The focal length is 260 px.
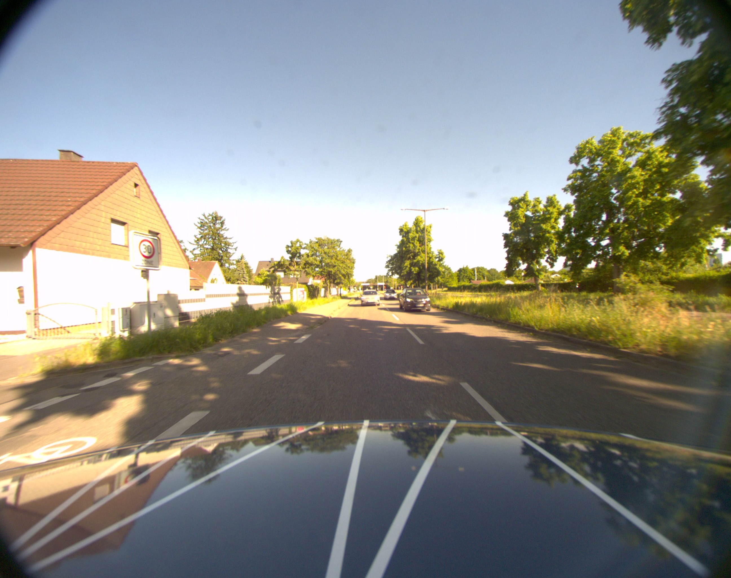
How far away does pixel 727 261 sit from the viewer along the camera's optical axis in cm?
2618

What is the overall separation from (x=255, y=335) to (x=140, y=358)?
3.78 meters

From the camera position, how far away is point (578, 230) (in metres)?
27.5

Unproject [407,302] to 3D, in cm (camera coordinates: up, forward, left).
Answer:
(-76, 1834, -294)

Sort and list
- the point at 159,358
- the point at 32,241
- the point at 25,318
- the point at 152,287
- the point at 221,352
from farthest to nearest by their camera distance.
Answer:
the point at 152,287, the point at 25,318, the point at 32,241, the point at 221,352, the point at 159,358

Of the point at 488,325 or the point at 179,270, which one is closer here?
the point at 488,325

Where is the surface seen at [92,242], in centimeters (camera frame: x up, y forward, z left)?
(200, 1045, 1118)

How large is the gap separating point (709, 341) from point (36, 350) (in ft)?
54.9

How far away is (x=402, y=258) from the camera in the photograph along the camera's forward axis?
128 feet

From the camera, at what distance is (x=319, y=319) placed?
554 inches

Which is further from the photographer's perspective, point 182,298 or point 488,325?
point 182,298

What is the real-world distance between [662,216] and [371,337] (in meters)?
23.3

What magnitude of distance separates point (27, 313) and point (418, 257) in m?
33.6

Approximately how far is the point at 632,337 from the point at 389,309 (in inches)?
594

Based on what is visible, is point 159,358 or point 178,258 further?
point 178,258

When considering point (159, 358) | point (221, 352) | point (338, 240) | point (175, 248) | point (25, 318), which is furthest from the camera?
point (338, 240)

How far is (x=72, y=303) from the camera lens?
9.61m

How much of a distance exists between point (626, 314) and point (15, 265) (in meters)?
18.6

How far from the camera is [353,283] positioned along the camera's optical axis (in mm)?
68828

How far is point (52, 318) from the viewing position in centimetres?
891

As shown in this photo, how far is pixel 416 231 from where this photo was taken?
3683 centimetres

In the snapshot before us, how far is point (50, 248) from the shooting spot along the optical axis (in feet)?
29.2

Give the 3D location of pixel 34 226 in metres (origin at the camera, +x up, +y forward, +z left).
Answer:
(2.26, 8.89, 11.51)
